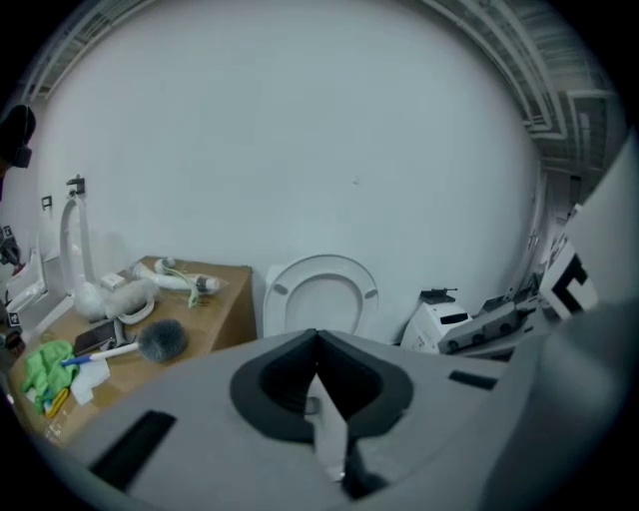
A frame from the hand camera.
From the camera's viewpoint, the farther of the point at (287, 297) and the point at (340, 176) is the point at (340, 176).
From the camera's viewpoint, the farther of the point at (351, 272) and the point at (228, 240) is the point at (228, 240).
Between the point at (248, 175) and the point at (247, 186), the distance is 4.0 centimeters.
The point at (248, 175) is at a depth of 47.4 centimeters.
